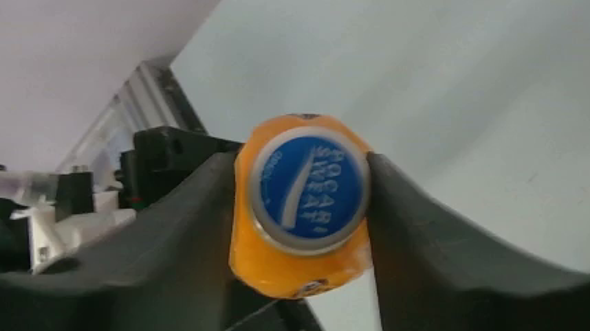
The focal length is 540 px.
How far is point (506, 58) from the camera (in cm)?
48.6
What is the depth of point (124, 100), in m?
0.824
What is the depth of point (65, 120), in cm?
83.0
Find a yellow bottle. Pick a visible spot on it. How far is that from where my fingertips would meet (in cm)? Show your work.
Where the fingertips would meet: at (298, 163), depth ≈ 14.9 cm
Yellow bottle: at (299, 243), depth ≈ 12.3 cm
Forward = object depth - fingertip depth = 12.3 - 14.9 = -2.6 cm
Right of the fingertips ≈ 0.0 cm
Down from the fingertips ≈ 1.6 cm
Distance = sqrt(forward^2 + right^2 + down^2) = sqrt((-2.6)^2 + 0.0^2 + 1.6^2) = 3.1 cm
